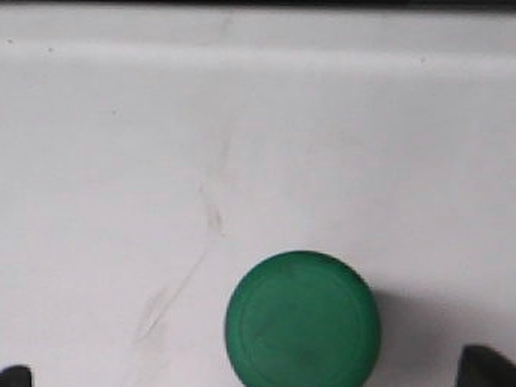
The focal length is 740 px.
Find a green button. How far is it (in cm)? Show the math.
Pixel: (300, 314)
Endpoints: (225, 330), (378, 330)
Apparent size = 378 - 225 = 153 px
Actual size ~ 3.7 cm
Depth = focal length * actual size / apparent size = 740 * 3.7 / 153 = 17.9 cm
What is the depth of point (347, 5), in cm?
28.3
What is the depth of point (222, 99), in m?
0.280
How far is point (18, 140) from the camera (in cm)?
28.9
